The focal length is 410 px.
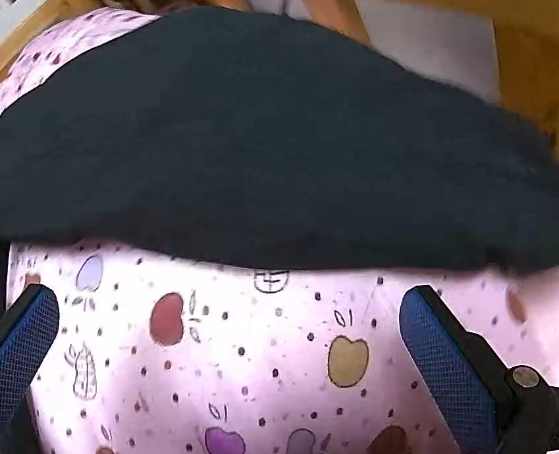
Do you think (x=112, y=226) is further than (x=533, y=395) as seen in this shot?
Yes

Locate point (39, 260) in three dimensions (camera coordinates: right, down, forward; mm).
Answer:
(-137, 23, 206)

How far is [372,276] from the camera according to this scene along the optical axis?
0.158 metres

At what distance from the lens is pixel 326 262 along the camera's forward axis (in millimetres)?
158

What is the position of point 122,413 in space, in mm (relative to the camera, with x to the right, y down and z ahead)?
(-64, 82, 152)

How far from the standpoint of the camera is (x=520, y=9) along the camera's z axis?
0.681ft

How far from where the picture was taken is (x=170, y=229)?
174 mm

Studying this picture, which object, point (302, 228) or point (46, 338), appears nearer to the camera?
point (46, 338)

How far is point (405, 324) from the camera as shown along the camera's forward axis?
0.116 metres

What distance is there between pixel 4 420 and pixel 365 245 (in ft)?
0.430

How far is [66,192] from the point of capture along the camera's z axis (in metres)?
0.196

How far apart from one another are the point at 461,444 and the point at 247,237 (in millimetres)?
113

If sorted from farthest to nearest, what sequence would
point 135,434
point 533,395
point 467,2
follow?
point 467,2
point 135,434
point 533,395

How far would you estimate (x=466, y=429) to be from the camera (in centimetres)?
7.7

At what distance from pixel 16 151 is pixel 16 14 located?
41.83 inches

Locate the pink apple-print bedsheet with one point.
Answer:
(241, 359)

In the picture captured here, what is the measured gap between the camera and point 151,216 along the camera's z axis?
0.176 meters

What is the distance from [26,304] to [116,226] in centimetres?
9.6
